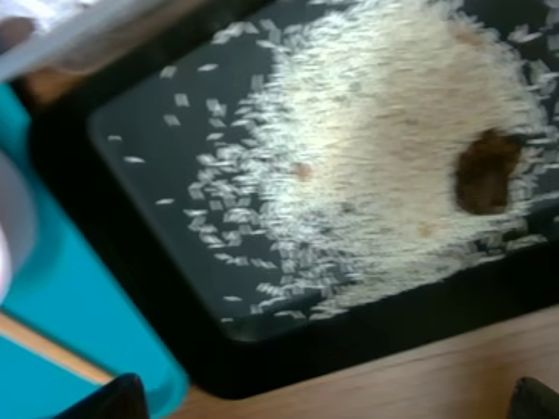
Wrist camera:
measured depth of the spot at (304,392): 328 mm
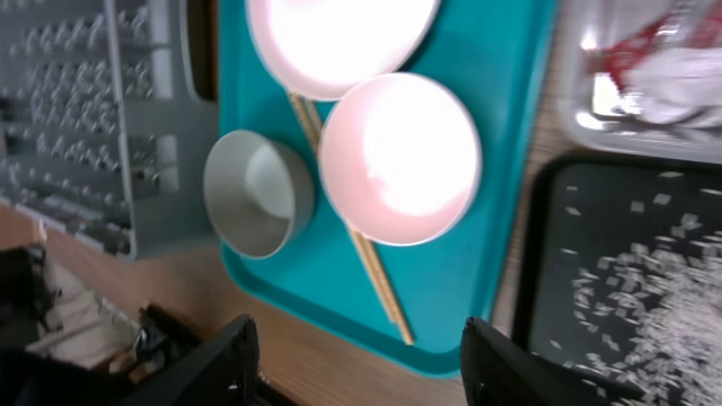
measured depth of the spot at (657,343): 230 mm
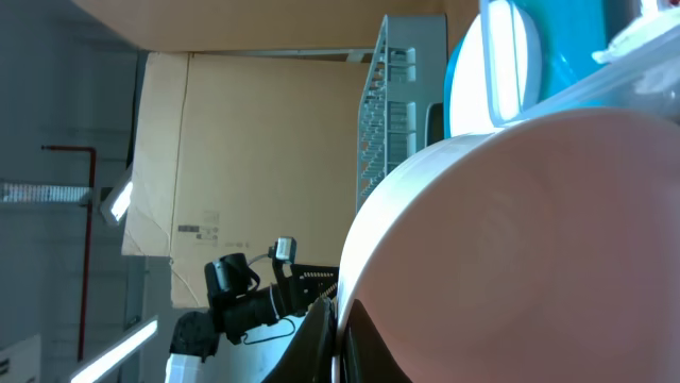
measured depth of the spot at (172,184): 1008 mm
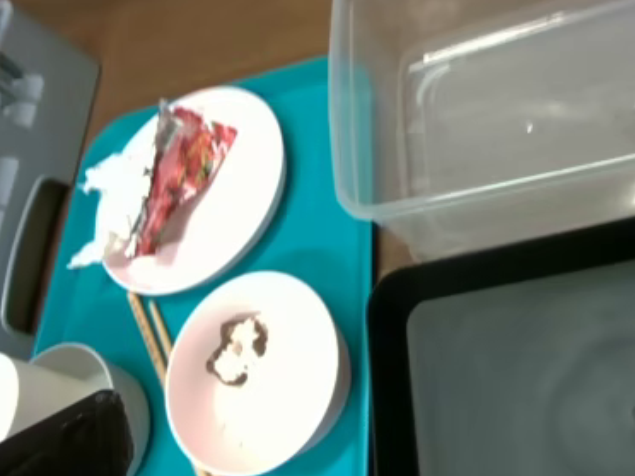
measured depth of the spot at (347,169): 299 mm
